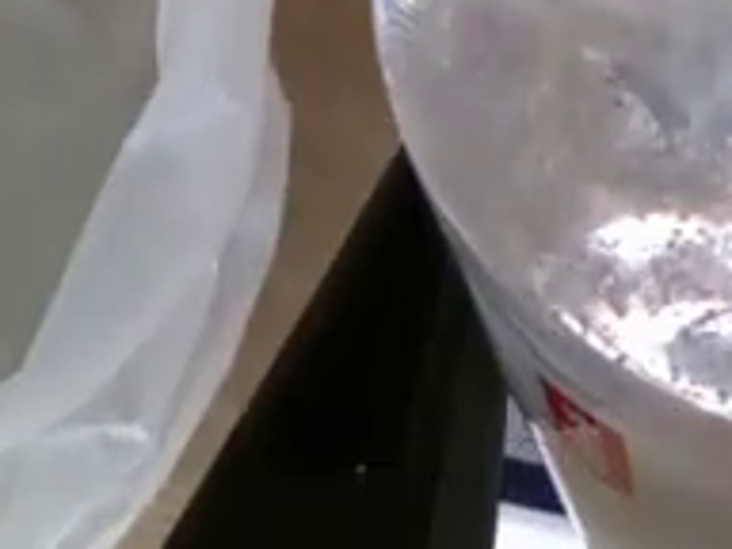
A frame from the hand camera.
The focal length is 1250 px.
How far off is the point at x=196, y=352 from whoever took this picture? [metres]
0.315
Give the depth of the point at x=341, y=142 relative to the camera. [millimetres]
429
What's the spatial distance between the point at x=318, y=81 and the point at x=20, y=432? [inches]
7.2
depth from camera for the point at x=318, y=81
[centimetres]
43.7
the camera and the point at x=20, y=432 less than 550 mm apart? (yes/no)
Yes
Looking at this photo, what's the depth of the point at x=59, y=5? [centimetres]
40.4
